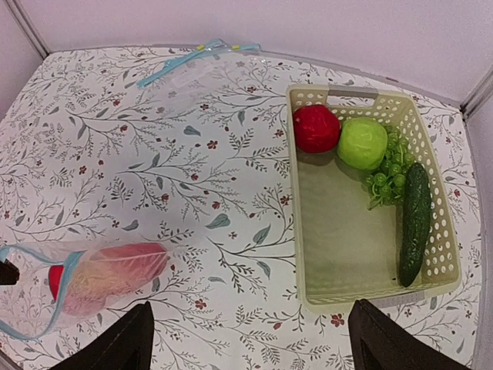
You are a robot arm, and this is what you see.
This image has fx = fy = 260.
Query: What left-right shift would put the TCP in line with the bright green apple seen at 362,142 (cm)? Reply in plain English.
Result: Maybe 15.3 centimeters to the right.
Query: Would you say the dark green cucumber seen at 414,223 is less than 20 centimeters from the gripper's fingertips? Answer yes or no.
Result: No.
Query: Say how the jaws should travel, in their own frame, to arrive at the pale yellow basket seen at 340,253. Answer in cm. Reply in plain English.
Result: Move 12.4 centimeters to the right, 13.9 centimeters down and 19.7 centimeters forward.
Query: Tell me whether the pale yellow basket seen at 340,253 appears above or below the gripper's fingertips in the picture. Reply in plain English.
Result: In the picture, the pale yellow basket seen at 340,253 is above the gripper's fingertips.
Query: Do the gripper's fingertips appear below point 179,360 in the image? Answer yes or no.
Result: No.
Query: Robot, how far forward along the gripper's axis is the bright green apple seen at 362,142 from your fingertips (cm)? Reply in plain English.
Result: 25.5 centimeters ahead.
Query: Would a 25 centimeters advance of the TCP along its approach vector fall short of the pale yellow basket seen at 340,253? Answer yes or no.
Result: No.
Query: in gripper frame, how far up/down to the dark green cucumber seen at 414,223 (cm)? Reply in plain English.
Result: Move the gripper 8.3 centimeters down.
